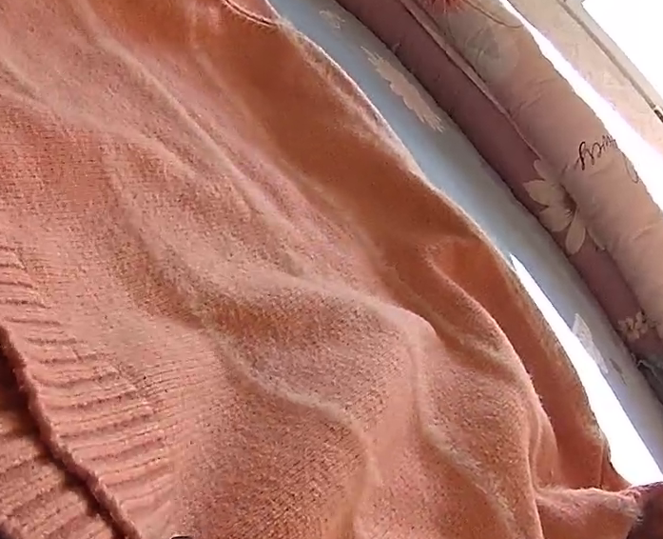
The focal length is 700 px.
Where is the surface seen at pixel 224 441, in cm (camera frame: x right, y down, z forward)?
(-3.2, 5.3, 21.3)

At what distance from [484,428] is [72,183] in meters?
0.22

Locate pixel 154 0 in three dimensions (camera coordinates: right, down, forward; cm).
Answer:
(-10.0, -17.0, 41.2)

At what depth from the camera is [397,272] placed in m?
0.41

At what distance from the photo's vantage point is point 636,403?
80.1 cm

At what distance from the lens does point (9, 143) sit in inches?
9.32

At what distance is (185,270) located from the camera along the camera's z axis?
25.8 centimetres

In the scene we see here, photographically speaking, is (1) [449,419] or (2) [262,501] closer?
(2) [262,501]

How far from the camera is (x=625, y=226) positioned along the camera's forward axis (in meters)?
0.97

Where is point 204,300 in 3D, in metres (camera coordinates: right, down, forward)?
(-0.046, 0.011, 0.254)

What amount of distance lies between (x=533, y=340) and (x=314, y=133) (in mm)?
188

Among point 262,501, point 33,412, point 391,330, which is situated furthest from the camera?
point 391,330

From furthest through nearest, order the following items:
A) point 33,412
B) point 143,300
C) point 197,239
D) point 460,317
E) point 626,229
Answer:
1. point 626,229
2. point 460,317
3. point 197,239
4. point 143,300
5. point 33,412

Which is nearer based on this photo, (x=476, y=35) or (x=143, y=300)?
(x=143, y=300)

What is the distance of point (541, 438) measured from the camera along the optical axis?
0.40 m

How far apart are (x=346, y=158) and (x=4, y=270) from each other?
0.34 metres

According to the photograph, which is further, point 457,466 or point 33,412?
point 457,466

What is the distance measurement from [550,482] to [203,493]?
267mm

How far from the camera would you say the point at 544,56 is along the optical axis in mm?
1019

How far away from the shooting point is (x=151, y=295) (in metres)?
0.24

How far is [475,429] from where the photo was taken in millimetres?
339

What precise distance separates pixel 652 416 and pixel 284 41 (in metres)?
0.65
